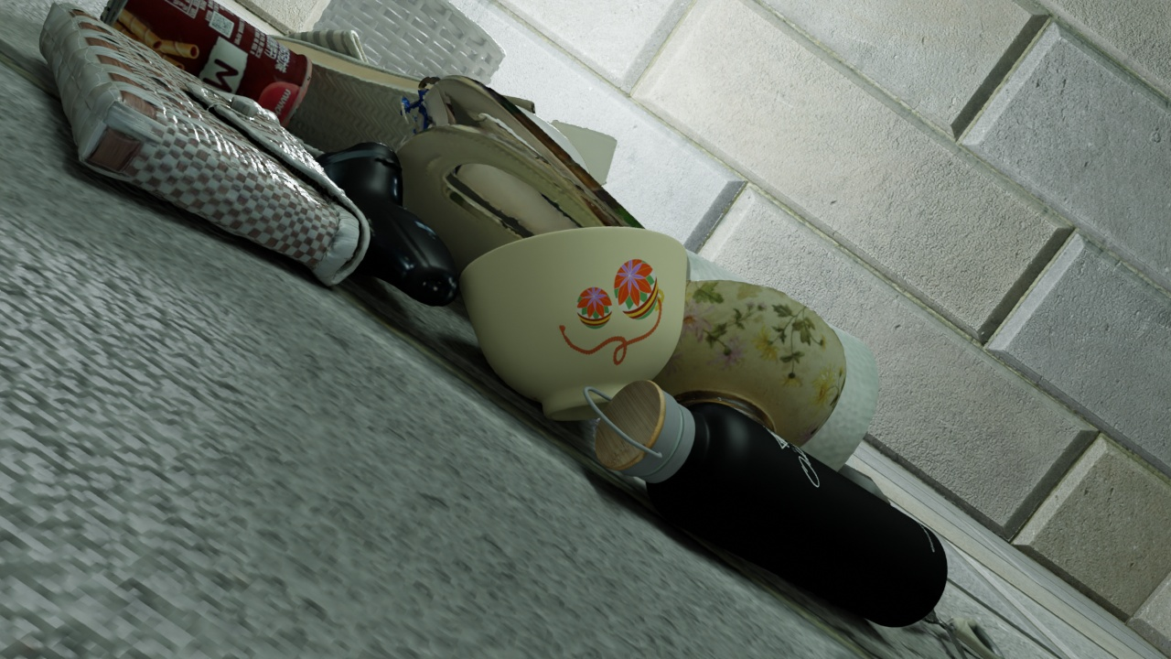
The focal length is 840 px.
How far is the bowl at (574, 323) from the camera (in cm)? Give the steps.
Edges: (460, 289), (687, 289)
Actual size across the line of sight ≈ 11.5 cm
Apparent size = 687 - 460 = 227 px
Depth = focal length · actual size / apparent size = 840 · 11.5 / 227 = 42.6 cm
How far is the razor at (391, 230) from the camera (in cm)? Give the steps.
Edges: (344, 149), (432, 306)
Actual size across the line of sight ≈ 9.4 cm
Apparent size = √((432 - 344)² + (306 - 149)²) = 180 px
Depth = focal length · actual size / apparent size = 840 · 9.4 / 180 = 43.9 cm
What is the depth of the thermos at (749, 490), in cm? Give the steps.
Edges: (602, 414), (944, 588)
Actual size across the line of sight ≈ 18.9 cm
Apparent size = √((944 - 602)² + (588 - 414)²) = 384 px
Depth = focal length · actual size / apparent size = 840 · 18.9 / 384 = 41.3 cm
